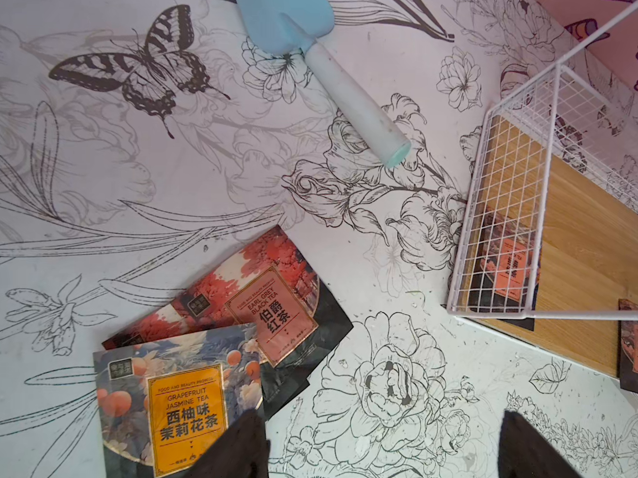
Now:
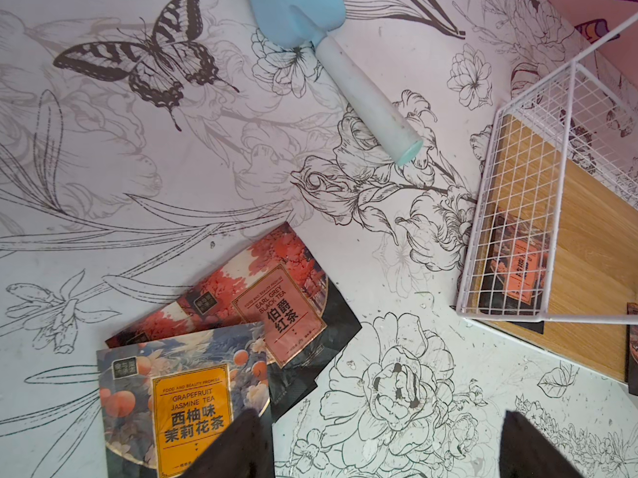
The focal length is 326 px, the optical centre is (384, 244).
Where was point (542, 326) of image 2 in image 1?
[532, 323]
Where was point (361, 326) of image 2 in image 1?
[352, 325]
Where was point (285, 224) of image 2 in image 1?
[277, 227]
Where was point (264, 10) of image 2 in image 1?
[253, 18]
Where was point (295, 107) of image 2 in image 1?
[285, 113]
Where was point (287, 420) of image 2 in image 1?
[280, 417]
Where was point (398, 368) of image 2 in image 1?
[390, 366]
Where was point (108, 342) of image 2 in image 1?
[105, 344]
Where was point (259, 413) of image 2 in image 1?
[257, 413]
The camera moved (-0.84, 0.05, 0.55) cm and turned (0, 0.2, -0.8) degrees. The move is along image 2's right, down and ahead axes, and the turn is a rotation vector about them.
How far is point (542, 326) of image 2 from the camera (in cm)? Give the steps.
Match in image 1: (532, 323)
Lens distortion: small
Corrected for the turn = (532, 323) rotated by (0, -0.2, 0.8) degrees = (530, 325)
Disparity in x = 530 − 542 = -12 px
Pixels from centre = 530 − 384 = 146 px
Depth = (focal length × move right − pixels from centre × move ahead) ÷ disparity = (326 × (-0.84) − 146 × 0.55) ÷ (-12) = (-273.84 − 80.3) ÷ (-12) = -354.14 ÷ (-12) = 29.5 cm
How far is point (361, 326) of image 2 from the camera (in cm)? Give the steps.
Match in image 1: (352, 325)
Lens distortion: small
Corrected for the turn = (352, 325) rotated by (0, -0.2, 0.8) degrees = (350, 325)
Disparity in x = 350 − 361 = -11 px
Pixels from centre = 350 − 384 = -34 px
Depth = (focal length × move right − pixels from centre × move ahead) ÷ disparity = (326 × (-0.84) − (-34) × 0.55) ÷ (-11) = (-273.84 − (-18.7)) ÷ (-11) = -255.14 ÷ (-11) = 23.2 cm
